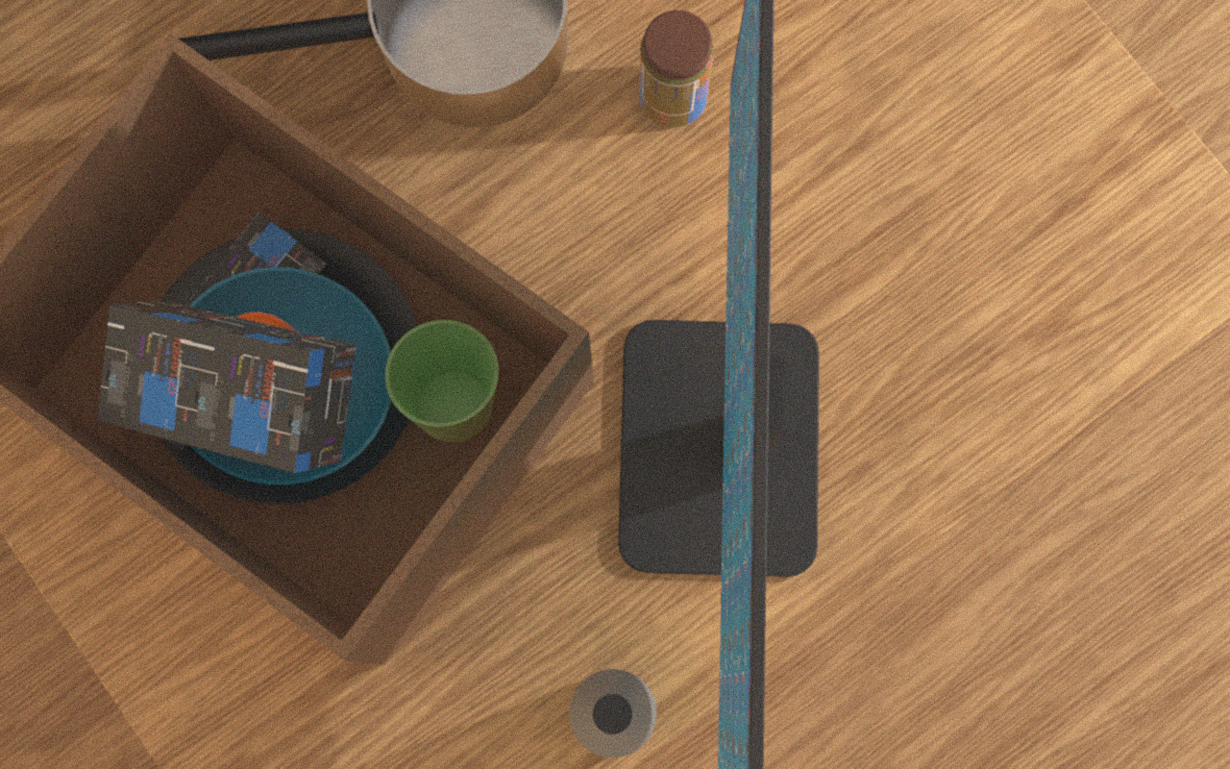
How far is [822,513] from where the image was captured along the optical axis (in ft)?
4.92

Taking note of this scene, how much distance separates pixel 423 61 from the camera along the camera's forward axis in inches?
61.78

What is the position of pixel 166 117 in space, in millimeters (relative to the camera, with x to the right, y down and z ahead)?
(-362, -215, 1410)

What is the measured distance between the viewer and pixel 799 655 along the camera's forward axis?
2.15 metres

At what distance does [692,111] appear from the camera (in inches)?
60.05

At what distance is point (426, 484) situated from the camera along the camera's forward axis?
1.50 m

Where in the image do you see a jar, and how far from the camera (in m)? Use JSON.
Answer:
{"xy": [676, 68], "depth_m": 1.431}

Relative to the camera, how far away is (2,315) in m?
1.37

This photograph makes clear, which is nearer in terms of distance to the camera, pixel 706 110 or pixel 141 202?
pixel 141 202

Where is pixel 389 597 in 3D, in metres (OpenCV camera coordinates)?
(-0.164, 0.155, 1.272)

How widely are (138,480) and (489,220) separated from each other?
38.9 centimetres

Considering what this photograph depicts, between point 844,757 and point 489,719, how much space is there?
2.571 ft

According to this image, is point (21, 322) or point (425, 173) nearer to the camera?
point (21, 322)

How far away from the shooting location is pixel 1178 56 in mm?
2285

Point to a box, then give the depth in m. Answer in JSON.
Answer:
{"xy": [226, 384], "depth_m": 1.271}

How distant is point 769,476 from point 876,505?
9.6 cm

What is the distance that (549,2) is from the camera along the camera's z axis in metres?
1.58

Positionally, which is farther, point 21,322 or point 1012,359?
point 1012,359

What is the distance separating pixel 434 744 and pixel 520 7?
2.152 ft
